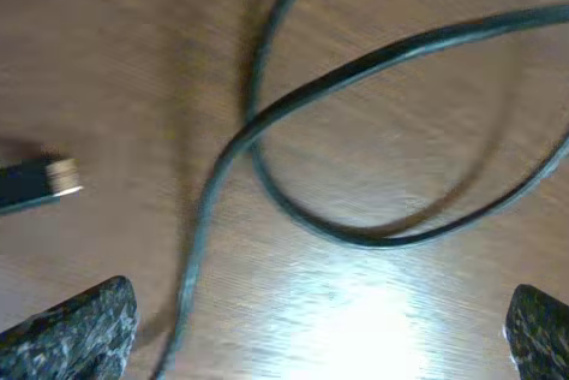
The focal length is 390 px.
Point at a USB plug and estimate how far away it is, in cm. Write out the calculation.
Pixel: (33, 183)
Edge pixels: (3, 167), (17, 210)
Size in pixels = √((17 − 3)² + (210 − 167)²) = 45 px
Actual size ≈ 1.6 cm
Distance = focal length × actual size ÷ size in pixels = 390 × 1.6 ÷ 45 = 13.9 cm
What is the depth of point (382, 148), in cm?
18.8
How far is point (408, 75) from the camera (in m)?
0.180
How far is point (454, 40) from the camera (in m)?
0.177
